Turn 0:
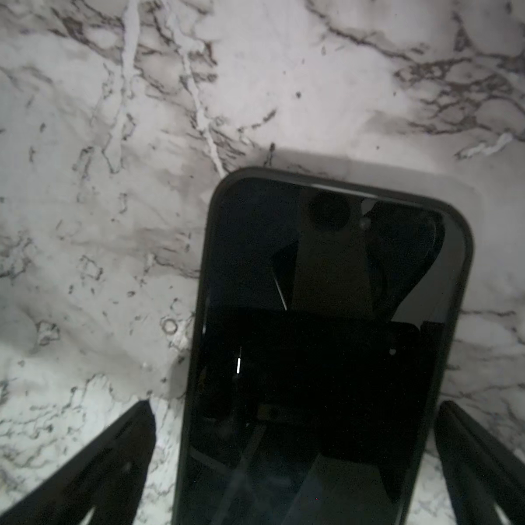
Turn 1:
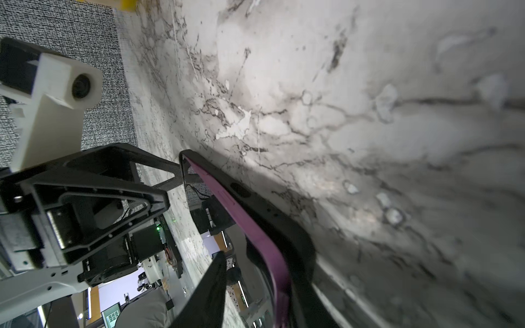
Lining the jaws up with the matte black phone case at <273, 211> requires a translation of 11 mm right and 21 mm up.
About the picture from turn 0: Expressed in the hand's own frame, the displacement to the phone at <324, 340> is 10 mm right, 22 mm up and 10 mm forward.
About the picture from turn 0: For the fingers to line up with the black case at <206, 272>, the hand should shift 27 mm left.
